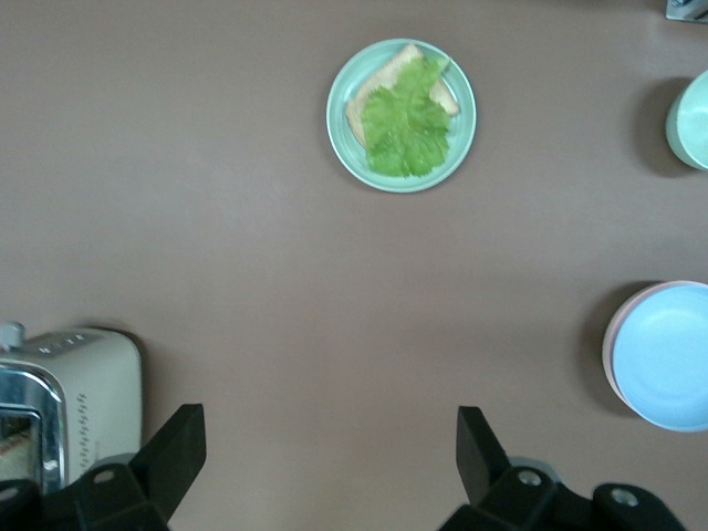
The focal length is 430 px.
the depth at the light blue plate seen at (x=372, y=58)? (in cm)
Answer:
57.3 cm
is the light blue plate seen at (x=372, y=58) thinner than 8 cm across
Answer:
no
